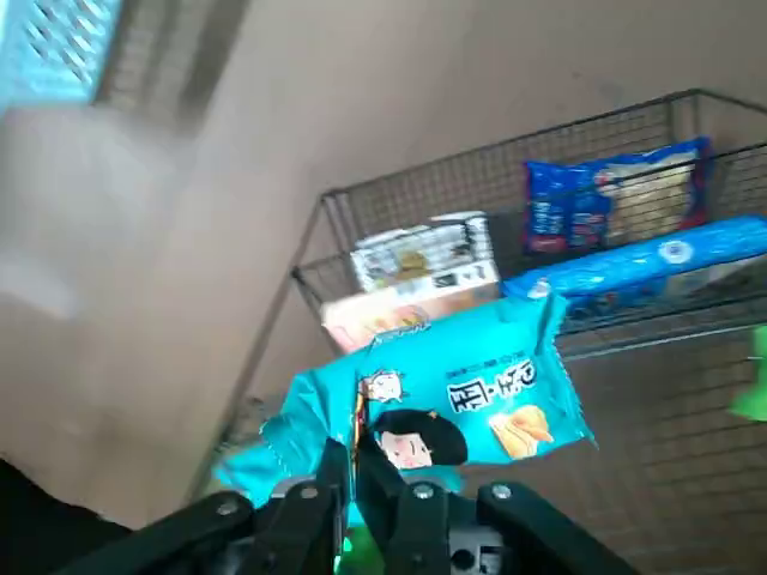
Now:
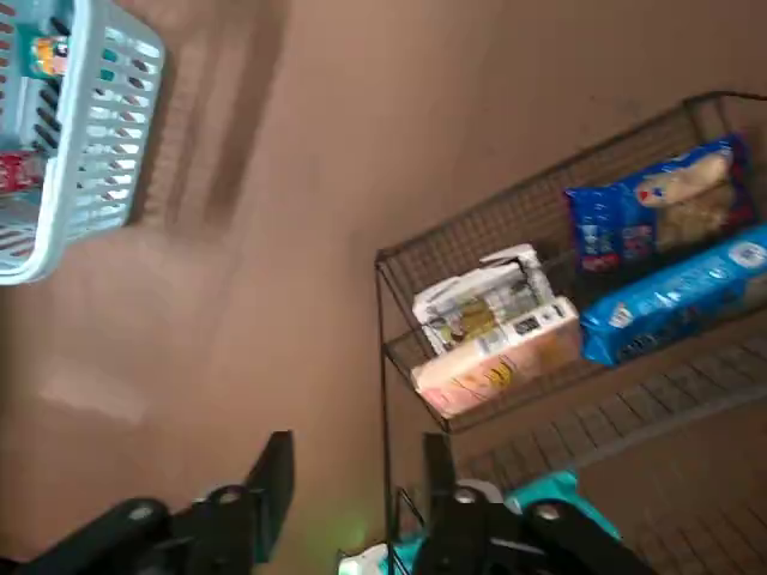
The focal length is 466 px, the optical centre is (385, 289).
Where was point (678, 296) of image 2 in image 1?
[599, 279]
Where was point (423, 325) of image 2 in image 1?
[359, 269]
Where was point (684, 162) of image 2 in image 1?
[650, 157]
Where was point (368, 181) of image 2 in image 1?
[335, 115]
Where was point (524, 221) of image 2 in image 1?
[483, 187]
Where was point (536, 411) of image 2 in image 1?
hidden
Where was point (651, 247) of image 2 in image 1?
[599, 237]
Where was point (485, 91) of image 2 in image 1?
[470, 44]
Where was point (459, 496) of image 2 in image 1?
on the gripper
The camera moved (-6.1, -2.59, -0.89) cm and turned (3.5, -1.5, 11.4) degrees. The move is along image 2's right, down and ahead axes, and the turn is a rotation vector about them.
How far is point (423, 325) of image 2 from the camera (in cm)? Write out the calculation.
In image 1: (359, 269)
Lens distortion: small
With the camera's turn undone = (359, 269) rotated by (-3.5, 1.5, -11.4) degrees = (371, 302)
Disparity in x = 371 − 423 = -52 px
Pixels from centre = 371 − 385 = -14 px
Depth = (focal length × move right − pixels from centre × move ahead) ÷ disparity = (466 × (-6.1) − (-14) × (-0.89)) ÷ (-52) = (-2842.6 − 12.46) ÷ (-52) = -2855.06 ÷ (-52) = 54.9 cm
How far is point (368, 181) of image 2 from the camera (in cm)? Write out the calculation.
In image 1: (335, 115)
Lens distortion: small
With the camera's turn undone = (335, 115) rotated by (-3.5, 1.5, -11.4) degrees = (318, 159)
Disparity in x = 318 − 368 = -50 px
Pixels from centre = 318 − 385 = -67 px
Depth = (focal length × move right − pixels from centre × move ahead) ÷ disparity = (466 × (-6.1) − (-67) × (-0.89)) ÷ (-50) = (-2842.6 − 59.63) ÷ (-50) = -2902.23 ÷ (-50) = 58.0 cm
